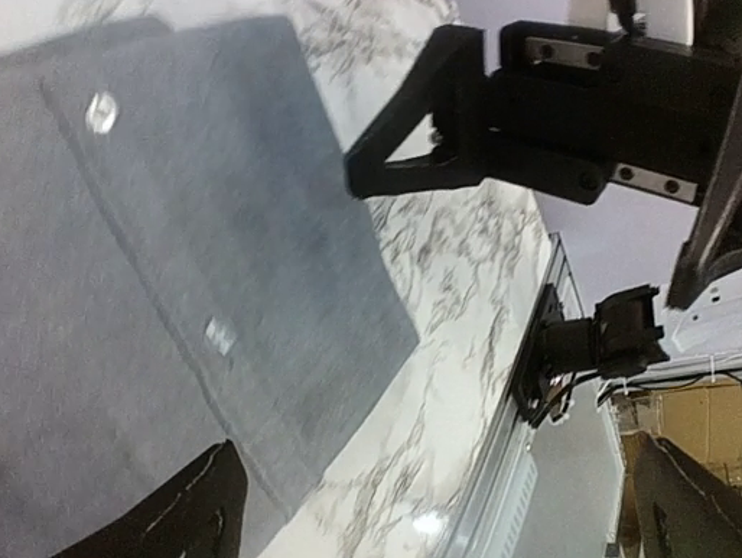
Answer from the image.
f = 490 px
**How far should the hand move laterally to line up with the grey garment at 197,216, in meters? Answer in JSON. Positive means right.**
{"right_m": -0.110}

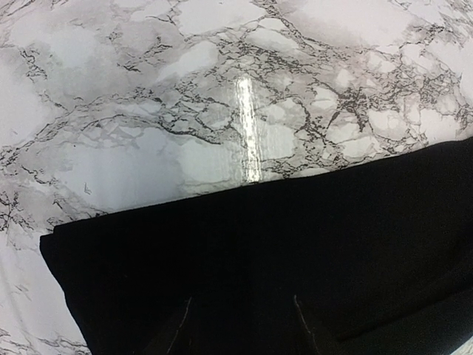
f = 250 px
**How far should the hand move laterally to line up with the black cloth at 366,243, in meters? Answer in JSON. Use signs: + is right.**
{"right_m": 0.086}

